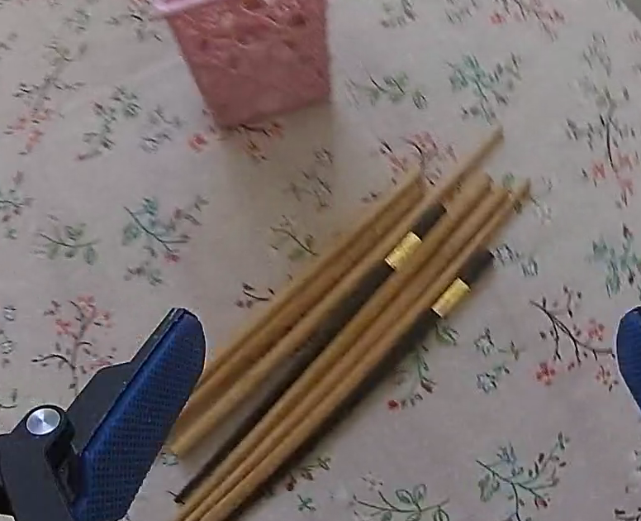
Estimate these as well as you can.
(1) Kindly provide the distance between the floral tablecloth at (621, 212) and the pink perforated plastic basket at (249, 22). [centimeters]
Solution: Roughly 21.7 cm
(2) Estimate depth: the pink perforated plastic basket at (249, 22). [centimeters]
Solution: Roughly 19.8 cm
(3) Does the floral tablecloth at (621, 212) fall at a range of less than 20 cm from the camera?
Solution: No
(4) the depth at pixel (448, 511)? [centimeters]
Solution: Roughly 21.3 cm
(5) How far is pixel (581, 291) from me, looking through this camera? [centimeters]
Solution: Roughly 23.6 cm
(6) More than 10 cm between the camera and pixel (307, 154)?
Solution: Yes
